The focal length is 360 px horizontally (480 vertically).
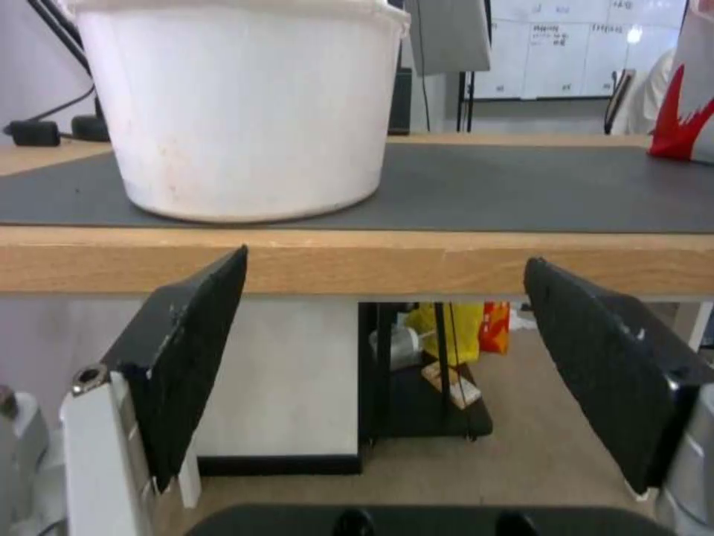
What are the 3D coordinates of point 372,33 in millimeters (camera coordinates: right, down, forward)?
(10, -104, 212)

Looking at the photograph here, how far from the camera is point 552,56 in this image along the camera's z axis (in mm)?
2682

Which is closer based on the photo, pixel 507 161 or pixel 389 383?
pixel 507 161

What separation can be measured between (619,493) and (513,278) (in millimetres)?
1176

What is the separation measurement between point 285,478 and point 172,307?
3.593ft

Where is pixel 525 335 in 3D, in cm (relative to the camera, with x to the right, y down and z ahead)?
(80.8, 23.7, 172.5)

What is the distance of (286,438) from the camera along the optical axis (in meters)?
1.065

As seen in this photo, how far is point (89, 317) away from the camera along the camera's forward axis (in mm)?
930

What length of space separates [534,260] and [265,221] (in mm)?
154

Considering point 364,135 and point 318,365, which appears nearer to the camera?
point 364,135

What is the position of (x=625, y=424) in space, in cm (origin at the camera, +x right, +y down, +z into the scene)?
(6.2, 2.7, 8.3)

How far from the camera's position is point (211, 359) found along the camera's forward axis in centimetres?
10.4

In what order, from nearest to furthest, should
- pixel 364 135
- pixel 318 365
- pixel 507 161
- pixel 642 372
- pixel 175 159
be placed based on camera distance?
pixel 642 372 < pixel 175 159 < pixel 364 135 < pixel 507 161 < pixel 318 365

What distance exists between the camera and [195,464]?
1.037 metres

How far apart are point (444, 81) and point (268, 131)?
2.863 m

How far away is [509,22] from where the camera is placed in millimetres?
2617

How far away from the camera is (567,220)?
236 millimetres

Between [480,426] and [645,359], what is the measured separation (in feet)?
3.884

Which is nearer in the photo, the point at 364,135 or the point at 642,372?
the point at 642,372

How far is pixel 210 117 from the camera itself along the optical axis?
187 millimetres

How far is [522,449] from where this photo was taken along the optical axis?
1165 mm

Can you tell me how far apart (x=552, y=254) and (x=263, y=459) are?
1047 millimetres

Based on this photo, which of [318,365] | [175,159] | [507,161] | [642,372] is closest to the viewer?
[642,372]
